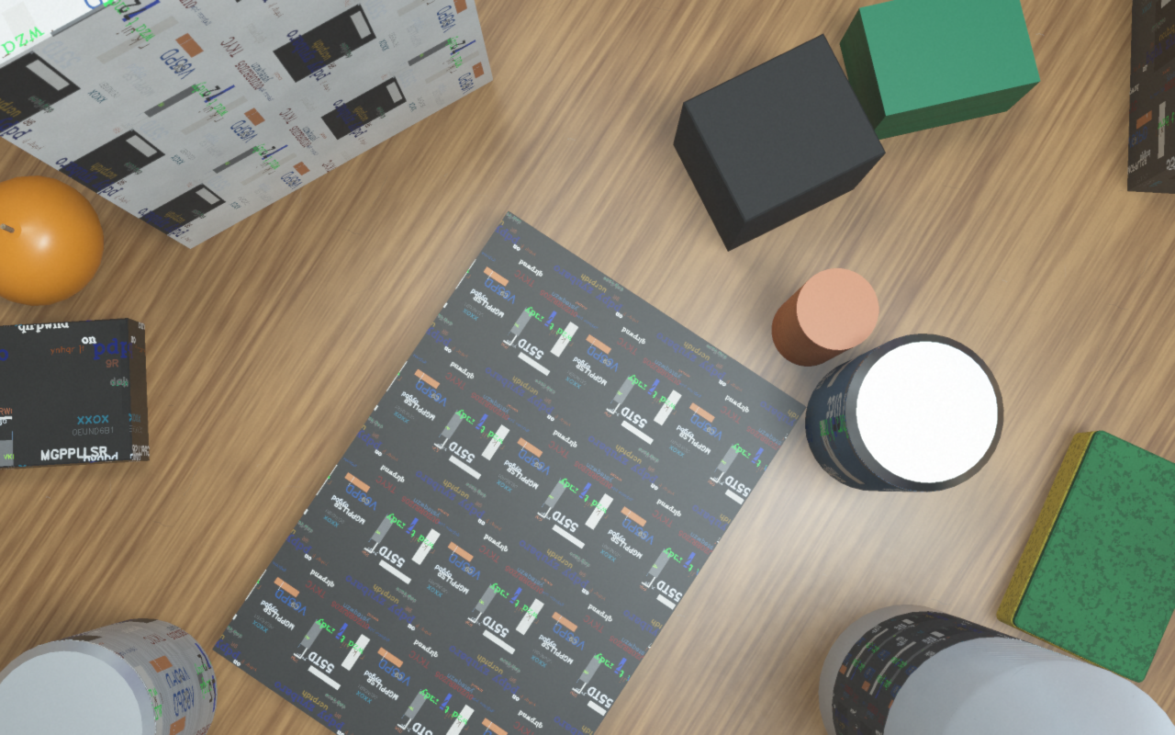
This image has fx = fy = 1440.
Query: Give an estimate of the distance between the sponge at [1101, 558] and the box at [776, 141]. Measure in centimetres. Return JSON.
Result: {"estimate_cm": 24.9}
Query: Give an estimate of the distance between the block at [937, 62] and the surface at [967, 134]. Measure in centimetres. Return JSON.
Result: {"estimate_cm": 6.5}
Query: Give an estimate of the distance between the cylinder at [825, 317] and the surface at [419, 538]. Measure in centimetres. Return JSON.
Result: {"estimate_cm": 21.6}
Query: Give an estimate of the distance between the surface at [729, 469] and the surface at [710, 345]. Measure in centimetres. Return JSON.
Result: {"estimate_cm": 6.0}
Query: Give an estimate of the distance between the surface at [61, 632] and the surface at [111, 580]. Measure in centimetres. Return JSON.
Result: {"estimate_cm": 3.5}
